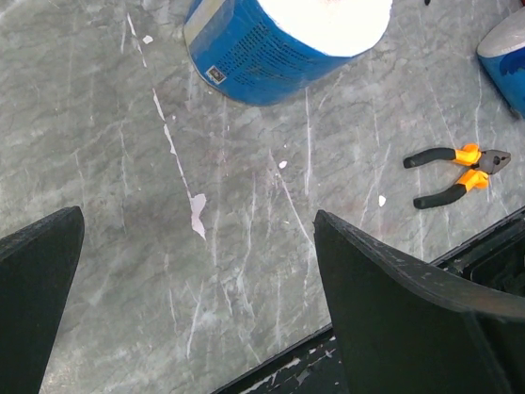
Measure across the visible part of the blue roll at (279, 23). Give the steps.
Physical span ≈ 13.8 cm
Opposite edges: (185, 23), (387, 23)
Apparent span = 387 - 185 = 202 px
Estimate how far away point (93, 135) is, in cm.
27.7
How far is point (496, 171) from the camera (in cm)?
41.6
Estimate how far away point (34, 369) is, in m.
0.110
